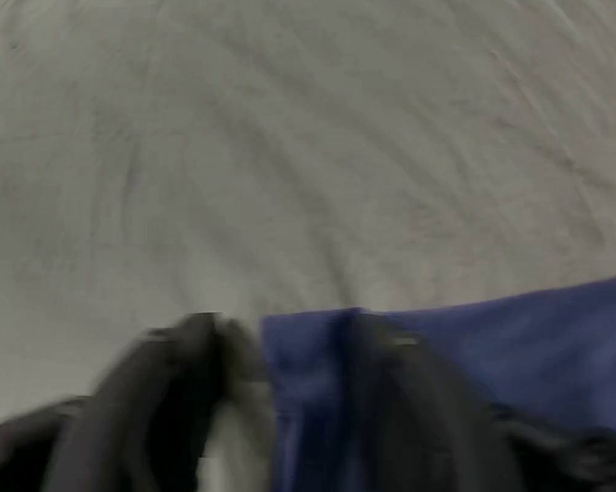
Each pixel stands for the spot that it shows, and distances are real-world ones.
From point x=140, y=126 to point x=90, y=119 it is 3.7 cm.
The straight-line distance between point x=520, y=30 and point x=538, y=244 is 17.4 cm.
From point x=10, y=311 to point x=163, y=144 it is 10.8 cm.
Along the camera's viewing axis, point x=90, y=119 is 15.8 cm out.
